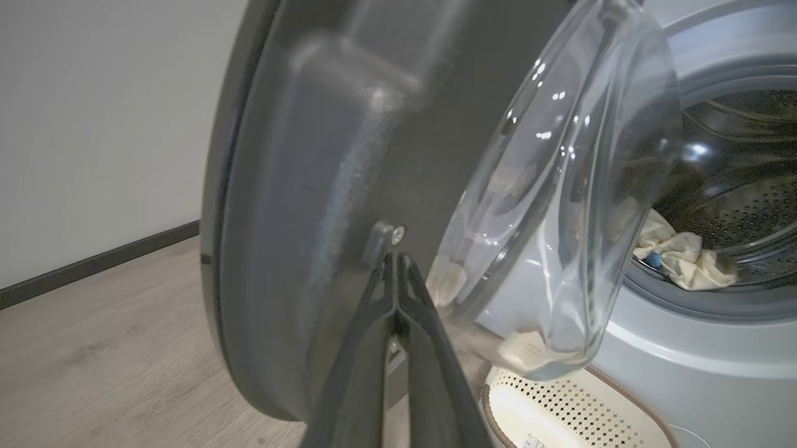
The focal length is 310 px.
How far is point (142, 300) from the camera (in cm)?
66.0
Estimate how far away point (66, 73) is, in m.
0.518
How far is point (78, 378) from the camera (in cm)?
51.1
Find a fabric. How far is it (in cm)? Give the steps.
Pixel: (690, 268)
Opposite edges: (670, 279), (699, 236)
Span in the image = √((699 − 670)² + (279 − 236)²) = 52 px
True span ≈ 8.0 cm
Depth = focal length × true span ÷ span in the image = 310 × 8.0 ÷ 52 = 47.7 cm
